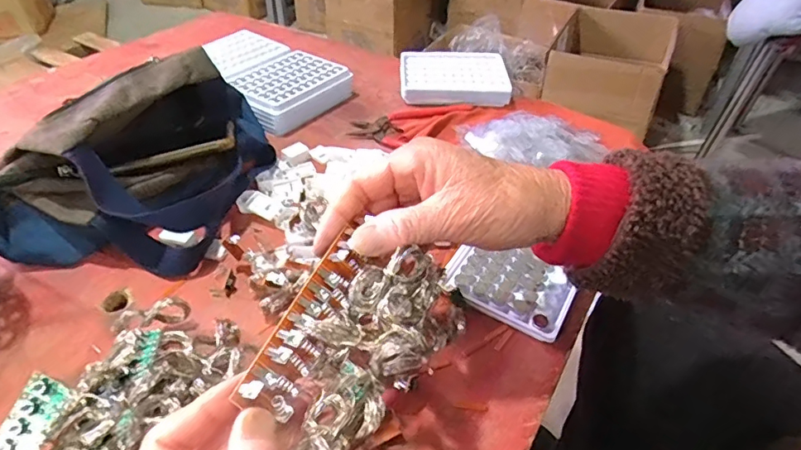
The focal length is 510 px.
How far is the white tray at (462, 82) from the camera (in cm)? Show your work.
Endpoints: (399, 78), (511, 81)
Actual size ≈ 13.8 cm
Size in the image = √((511 - 399)² + (81 - 78)²) = 112 px
Distance = focal length × actual size / size in the image = 510 × 13.8 / 112 = 62.8 cm
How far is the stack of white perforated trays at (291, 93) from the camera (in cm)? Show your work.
Endpoints: (258, 120), (348, 68)
Actual size ≈ 12.0 cm
Size in the image = √((348 - 258)² + (120 - 68)²) = 104 px
Distance = focal length × actual size / size in the image = 510 × 12.0 / 104 = 58.8 cm
